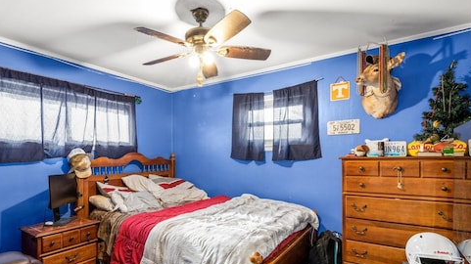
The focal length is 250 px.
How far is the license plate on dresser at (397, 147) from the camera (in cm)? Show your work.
Opposite edges: (383, 148), (407, 148)
True size ≈ 21.2 cm
Size in the image = 407 - 383 = 24 px
Depth = focal length * true size / size in the image = 250 * 21.2 / 24 = 220.8 cm
